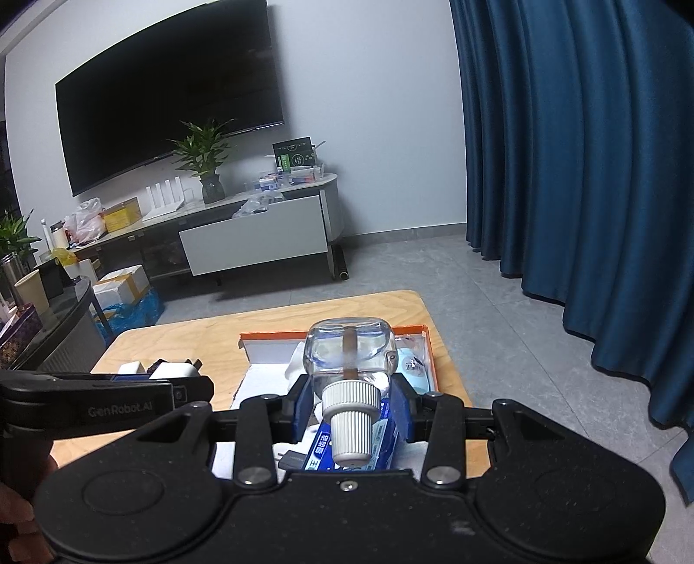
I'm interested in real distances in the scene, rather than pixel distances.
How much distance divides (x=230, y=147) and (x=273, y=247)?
670mm

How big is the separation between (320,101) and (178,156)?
77.4 cm

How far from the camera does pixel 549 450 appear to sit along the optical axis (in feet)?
0.190

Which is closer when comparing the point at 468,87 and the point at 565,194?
the point at 565,194

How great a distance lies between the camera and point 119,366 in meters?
0.433

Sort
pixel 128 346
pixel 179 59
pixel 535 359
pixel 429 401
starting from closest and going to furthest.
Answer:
pixel 429 401
pixel 128 346
pixel 535 359
pixel 179 59

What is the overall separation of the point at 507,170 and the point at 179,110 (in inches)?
59.82

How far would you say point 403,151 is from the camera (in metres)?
1.499

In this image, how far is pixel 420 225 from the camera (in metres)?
1.722

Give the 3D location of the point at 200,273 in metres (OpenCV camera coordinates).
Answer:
(-0.627, -0.138, 1.258)

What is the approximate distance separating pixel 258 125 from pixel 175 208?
570mm

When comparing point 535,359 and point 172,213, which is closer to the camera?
point 535,359

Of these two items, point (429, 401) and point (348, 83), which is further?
point (348, 83)

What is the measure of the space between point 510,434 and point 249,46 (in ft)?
5.585

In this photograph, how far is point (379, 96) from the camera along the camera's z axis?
52.75 inches

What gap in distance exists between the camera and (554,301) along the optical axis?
1076mm

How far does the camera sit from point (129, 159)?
4.262 ft

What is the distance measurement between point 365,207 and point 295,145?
0.501 m

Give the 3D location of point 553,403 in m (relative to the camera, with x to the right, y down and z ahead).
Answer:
(0.530, 0.253, 0.694)

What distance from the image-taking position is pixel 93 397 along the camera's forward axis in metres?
0.087

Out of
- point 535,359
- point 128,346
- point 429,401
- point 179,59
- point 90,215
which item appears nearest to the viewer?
point 429,401

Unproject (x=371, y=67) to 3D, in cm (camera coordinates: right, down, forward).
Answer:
(10.8, -115.7, 125.7)

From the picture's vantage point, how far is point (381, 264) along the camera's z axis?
5.025 ft
